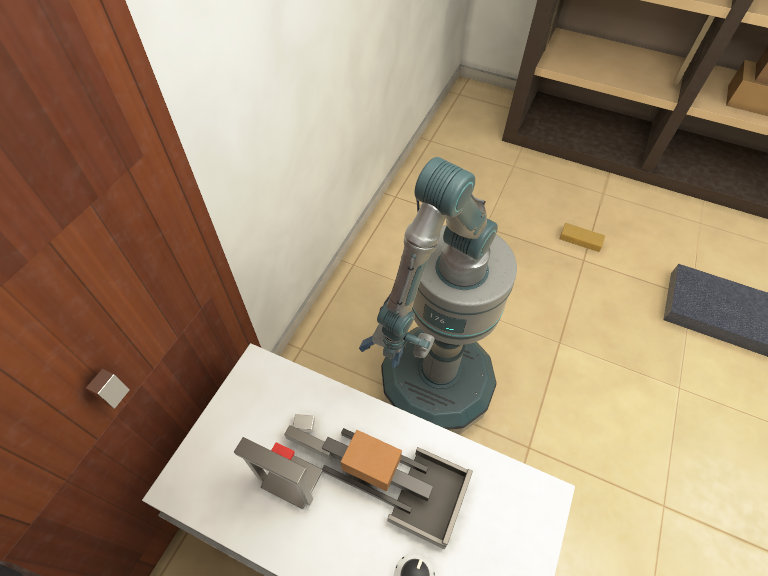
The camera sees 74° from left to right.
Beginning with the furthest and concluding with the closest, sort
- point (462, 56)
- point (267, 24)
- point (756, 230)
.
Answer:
point (462, 56) > point (756, 230) > point (267, 24)

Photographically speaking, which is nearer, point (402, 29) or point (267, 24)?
point (267, 24)

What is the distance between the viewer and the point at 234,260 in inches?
73.84

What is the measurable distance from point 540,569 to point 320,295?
1.774 m

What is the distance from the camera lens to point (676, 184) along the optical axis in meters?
3.242

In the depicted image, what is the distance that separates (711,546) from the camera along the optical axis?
82.78 inches

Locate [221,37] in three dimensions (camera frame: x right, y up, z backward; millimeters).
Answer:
(-448, 690, -1395)

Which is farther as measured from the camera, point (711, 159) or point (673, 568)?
point (711, 159)

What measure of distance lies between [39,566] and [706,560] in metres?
2.390

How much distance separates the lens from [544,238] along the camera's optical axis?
9.991ft

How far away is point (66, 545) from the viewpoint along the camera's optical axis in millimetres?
1456

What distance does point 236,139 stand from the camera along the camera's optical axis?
162.3cm

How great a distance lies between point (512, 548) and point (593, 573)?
0.929 meters

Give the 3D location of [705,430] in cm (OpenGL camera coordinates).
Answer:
(151.4, -67.1, -238.4)

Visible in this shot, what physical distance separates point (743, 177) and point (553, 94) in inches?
53.46

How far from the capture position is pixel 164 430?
5.663ft

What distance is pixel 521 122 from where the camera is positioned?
3.471 meters

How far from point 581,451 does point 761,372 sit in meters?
1.081

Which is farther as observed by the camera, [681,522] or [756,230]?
[756,230]

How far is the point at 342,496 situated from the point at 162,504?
510mm

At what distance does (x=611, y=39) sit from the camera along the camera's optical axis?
3.263 m

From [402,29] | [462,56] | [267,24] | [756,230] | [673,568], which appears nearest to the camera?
[267,24]

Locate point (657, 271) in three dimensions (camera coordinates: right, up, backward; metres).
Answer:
(1.575, 0.095, -2.916)
